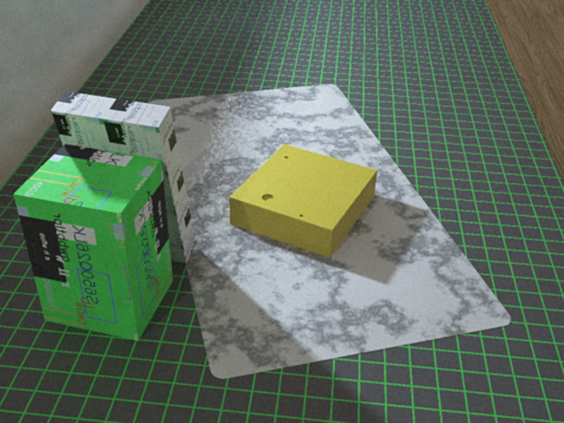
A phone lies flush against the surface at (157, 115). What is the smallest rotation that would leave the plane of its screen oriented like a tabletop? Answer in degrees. Approximately 12 deg
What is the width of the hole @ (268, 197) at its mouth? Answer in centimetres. Approximately 1.7 cm
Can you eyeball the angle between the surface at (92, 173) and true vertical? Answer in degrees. Approximately 90 deg
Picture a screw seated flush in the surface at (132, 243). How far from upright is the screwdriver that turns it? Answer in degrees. Approximately 90 deg
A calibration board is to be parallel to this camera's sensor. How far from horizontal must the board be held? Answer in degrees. Approximately 54 deg
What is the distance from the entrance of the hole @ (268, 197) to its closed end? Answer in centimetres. Approximately 0.4 cm
